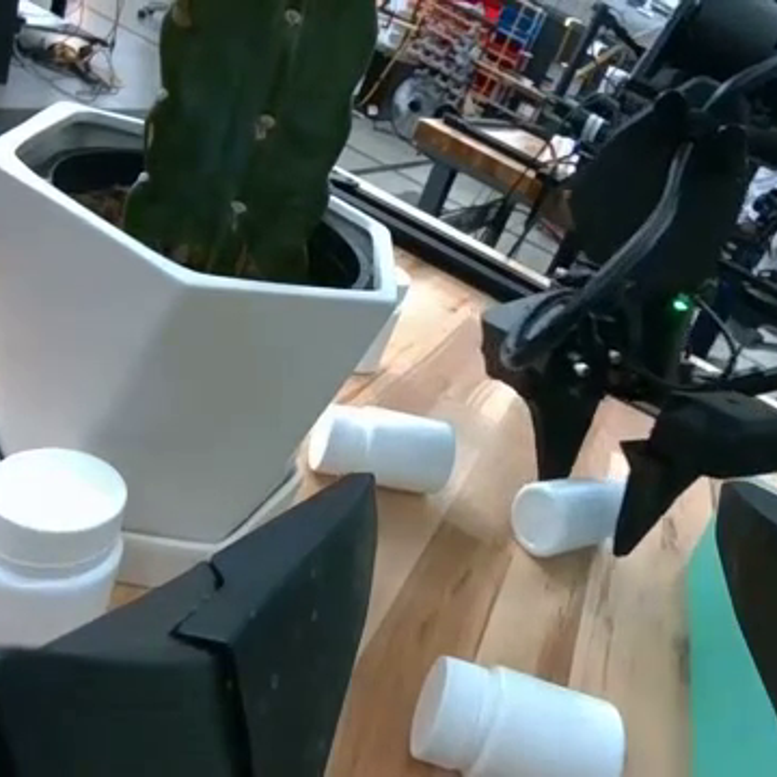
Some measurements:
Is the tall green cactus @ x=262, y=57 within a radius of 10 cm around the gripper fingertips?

No

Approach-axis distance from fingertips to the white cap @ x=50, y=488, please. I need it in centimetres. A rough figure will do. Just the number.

8

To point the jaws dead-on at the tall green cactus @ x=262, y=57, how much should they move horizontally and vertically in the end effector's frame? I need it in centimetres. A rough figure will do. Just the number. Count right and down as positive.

[-8, -8]

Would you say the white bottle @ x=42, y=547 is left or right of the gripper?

left

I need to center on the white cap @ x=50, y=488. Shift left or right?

left

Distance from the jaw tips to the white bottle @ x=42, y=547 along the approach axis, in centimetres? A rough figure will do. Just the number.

6

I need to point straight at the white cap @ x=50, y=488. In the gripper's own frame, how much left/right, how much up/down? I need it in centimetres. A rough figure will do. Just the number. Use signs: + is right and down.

[-13, 4]

